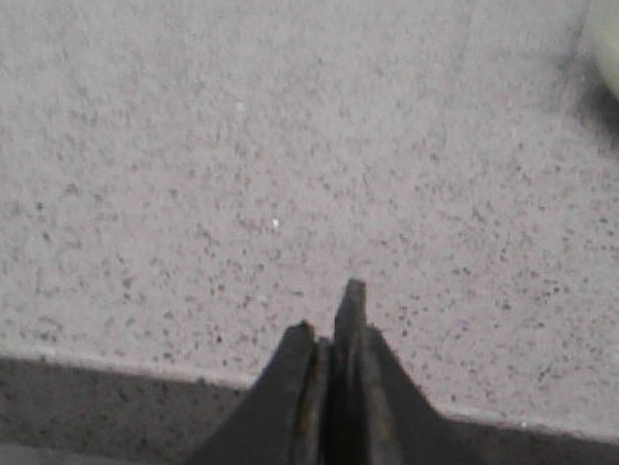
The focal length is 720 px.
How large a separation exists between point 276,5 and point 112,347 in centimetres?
27.7

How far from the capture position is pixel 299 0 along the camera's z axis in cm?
42.5

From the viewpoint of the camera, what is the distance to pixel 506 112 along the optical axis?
1.058ft

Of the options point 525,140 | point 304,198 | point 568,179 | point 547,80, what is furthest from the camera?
point 547,80

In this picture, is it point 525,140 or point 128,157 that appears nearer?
point 128,157

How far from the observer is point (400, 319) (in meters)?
0.207

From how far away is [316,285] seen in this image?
0.712ft

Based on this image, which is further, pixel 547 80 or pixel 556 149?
pixel 547 80

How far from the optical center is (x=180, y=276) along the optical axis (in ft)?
0.708

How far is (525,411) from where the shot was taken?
182 millimetres

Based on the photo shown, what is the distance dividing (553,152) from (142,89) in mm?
176

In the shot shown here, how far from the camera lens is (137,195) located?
249 millimetres

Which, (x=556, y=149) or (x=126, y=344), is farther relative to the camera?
(x=556, y=149)

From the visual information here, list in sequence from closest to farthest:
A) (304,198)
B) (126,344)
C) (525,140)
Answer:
(126,344), (304,198), (525,140)

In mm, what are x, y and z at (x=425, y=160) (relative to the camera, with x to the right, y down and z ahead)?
(46, -29, 283)

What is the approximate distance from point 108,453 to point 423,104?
0.200 metres

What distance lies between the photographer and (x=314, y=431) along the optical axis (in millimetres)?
95

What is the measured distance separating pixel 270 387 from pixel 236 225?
0.149 meters

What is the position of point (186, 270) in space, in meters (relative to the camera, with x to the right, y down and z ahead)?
(-0.037, 0.011, 0.219)

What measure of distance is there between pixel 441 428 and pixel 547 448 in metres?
0.112

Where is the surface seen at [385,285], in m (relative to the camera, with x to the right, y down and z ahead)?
(0.023, 0.016, 0.219)

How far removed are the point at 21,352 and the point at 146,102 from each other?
0.470ft

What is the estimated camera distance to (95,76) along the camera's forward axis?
32.2cm
